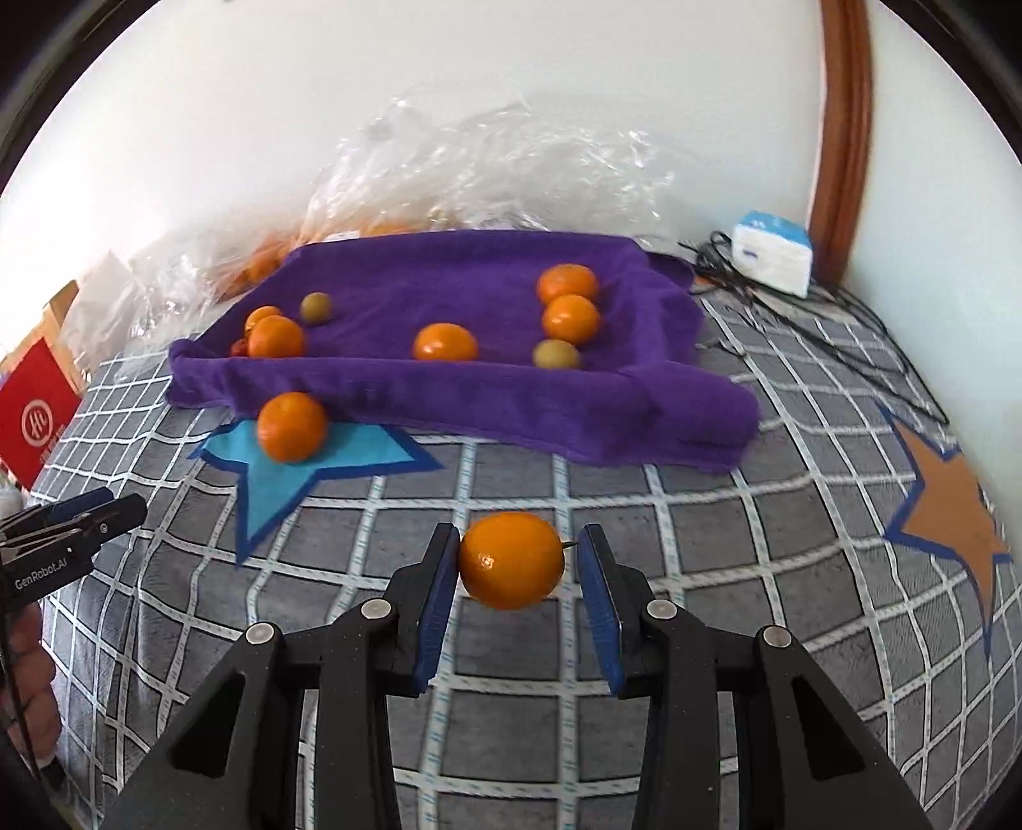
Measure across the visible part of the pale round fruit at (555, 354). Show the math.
True size ≈ 2.5 cm
Edges: (533, 354), (579, 354)
Apparent size = 579 − 533 = 46 px
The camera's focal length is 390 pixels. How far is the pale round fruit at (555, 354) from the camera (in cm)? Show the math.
Depth = focal length × true size / apparent size = 390 × 2.5 / 46 = 21.2 cm
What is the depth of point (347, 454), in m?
0.191
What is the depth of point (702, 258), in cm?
36.9
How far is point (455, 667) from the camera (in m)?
0.118
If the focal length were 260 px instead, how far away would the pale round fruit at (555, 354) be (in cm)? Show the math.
Depth = focal length × true size / apparent size = 260 × 2.5 / 46 = 14.1 cm
